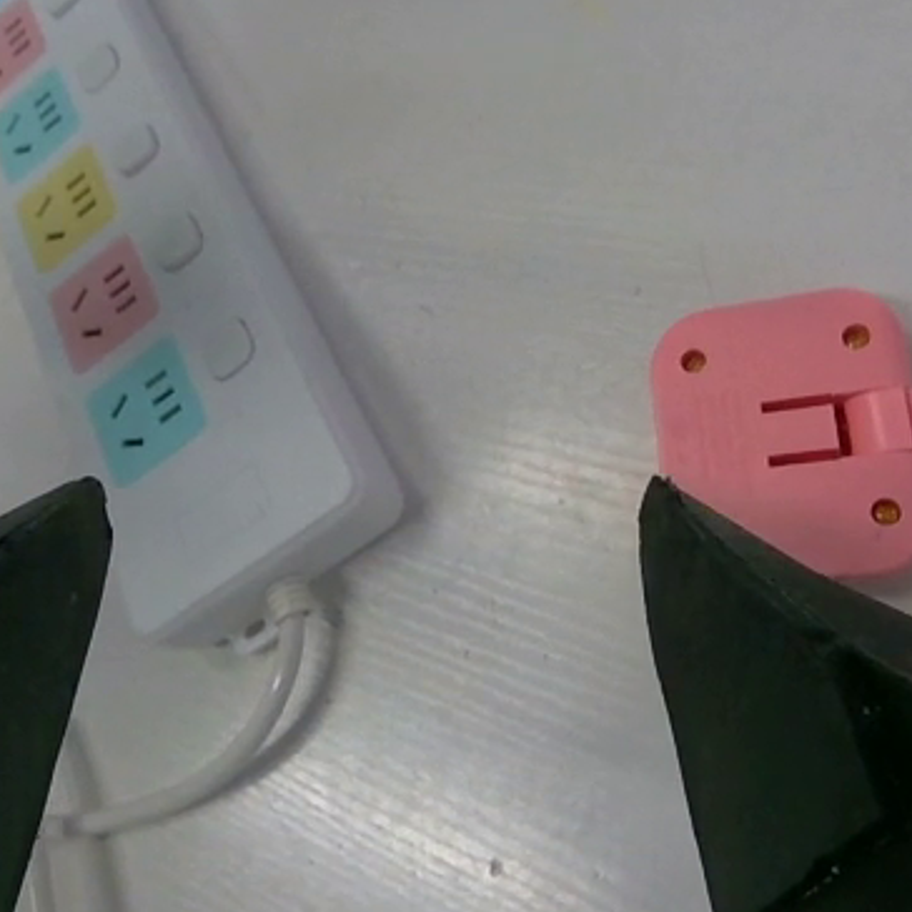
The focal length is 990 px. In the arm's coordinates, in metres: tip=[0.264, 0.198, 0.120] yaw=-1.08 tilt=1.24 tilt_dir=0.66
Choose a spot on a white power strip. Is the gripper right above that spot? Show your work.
White power strip: at (201, 392)
Spot straight below the gripper: (583, 593)
Gap right in the picture ~ -0.097 m
Gap up in the picture ~ 0.056 m
Picture right, in the arm's axes = (cos(yaw), sin(yaw)) = (cos(-1.08), sin(-1.08)) = (0.471, -0.882)
Picture up, in the arm's axes = (-sin(yaw), cos(yaw)) = (0.882, 0.471)
Move = gap right * picture right + gap up * picture up = -0.097 * (0.471, -0.882) + 0.056 * (0.882, 0.471) = (0.004, 0.112) m
Goal = tip + move = (0.264, 0.198) + (0.004, 0.112) = (0.268, 0.310) m
Distance to move = sqrt(0.004**2 + 0.112**2) = 0.112 m
Lined up (within 0.02 m)? 0.112 >= 0.02, so no
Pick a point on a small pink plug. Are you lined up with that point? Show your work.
Small pink plug: at (787, 399)
Spot straight below the gripper: (583, 593)
Gap right in the picture ~ 0.053 m
Gap up in the picture ~ 0.038 m
Picture right, in the arm's axes = (cos(yaw), sin(yaw)) = (cos(-1.08), sin(-1.08)) = (0.471, -0.882)
Picture up, in the arm's axes = (-sin(yaw), cos(yaw)) = (0.882, 0.471)
Move = gap right * picture right + gap up * picture up = 0.053 * (0.471, -0.882) + 0.038 * (0.882, 0.471) = (0.058, -0.029) m
Goal = tip + move = (0.264, 0.198) + (0.058, -0.029) = (0.322, 0.169) m
Distance to move = sqrt(0.058**2 + (-0.029)**2) = 0.065 m
Lined up (within 0.02 m)? 0.065 >= 0.02, so no
